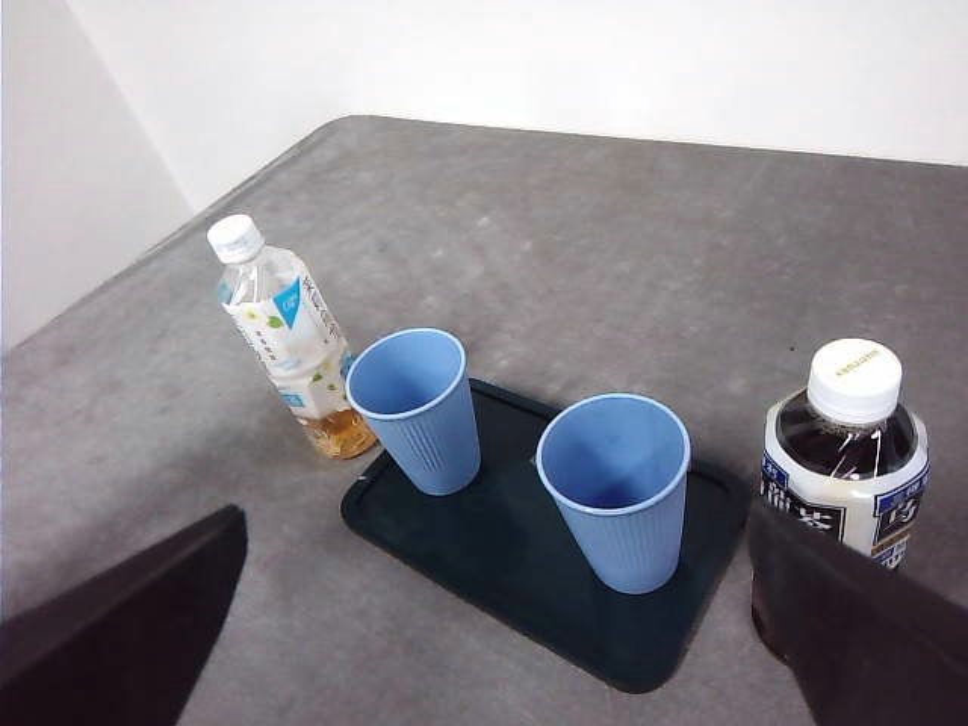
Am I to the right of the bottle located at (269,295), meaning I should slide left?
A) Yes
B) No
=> A
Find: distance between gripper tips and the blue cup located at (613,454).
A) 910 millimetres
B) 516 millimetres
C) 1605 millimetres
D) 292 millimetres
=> D
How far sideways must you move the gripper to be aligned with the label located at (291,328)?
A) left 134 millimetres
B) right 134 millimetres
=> A
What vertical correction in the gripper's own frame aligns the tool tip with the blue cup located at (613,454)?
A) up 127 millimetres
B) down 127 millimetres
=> B
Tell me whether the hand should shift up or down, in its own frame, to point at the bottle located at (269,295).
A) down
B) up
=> A
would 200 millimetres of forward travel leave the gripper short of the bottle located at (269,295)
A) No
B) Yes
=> B
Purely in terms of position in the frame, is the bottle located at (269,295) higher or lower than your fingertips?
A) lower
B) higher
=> B
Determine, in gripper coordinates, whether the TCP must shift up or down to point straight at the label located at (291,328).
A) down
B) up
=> A
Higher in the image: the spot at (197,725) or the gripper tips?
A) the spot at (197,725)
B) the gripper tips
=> B
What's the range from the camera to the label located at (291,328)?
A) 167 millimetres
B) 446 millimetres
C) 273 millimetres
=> B
